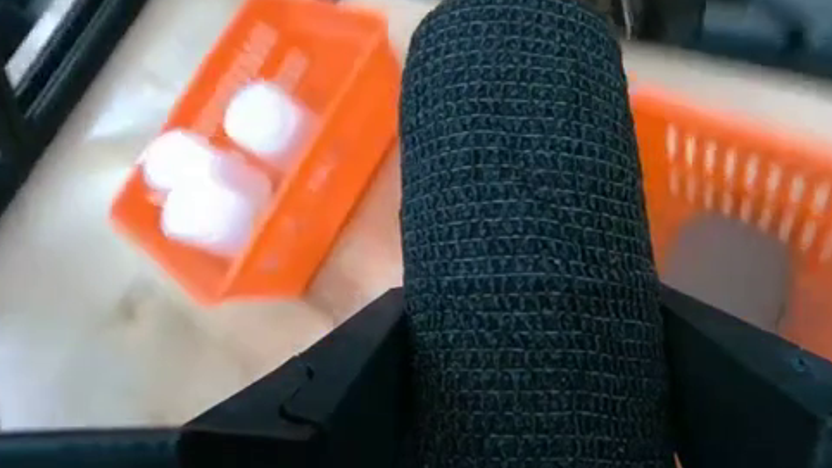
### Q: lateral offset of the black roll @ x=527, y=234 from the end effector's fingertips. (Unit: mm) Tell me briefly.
Approximately 2 millimeters left.

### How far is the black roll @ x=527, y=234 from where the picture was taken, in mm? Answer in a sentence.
It's about 84 millimeters away.

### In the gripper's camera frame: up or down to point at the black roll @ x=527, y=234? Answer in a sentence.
Shift up, then it points at the black roll @ x=527, y=234.

